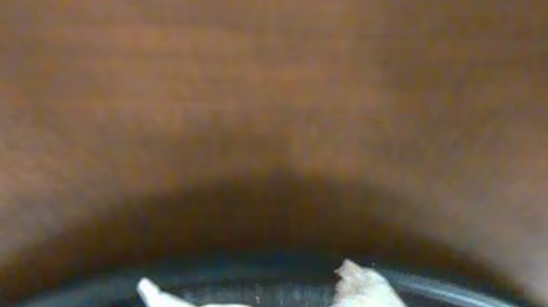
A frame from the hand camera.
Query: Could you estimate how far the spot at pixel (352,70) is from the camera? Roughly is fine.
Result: The spot at pixel (352,70) sits about 168 mm away.
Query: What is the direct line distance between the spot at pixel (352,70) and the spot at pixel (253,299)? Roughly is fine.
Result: Just about 74 mm.
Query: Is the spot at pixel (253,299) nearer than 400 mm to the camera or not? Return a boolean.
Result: True
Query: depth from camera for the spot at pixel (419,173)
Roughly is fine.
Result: Around 170 mm.
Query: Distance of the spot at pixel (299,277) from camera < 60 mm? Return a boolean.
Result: False
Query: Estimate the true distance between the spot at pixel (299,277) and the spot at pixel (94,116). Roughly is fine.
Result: Around 76 mm.
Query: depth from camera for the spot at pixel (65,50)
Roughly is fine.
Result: Somewhere near 163 mm.
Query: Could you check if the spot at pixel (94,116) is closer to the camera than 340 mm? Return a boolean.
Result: True
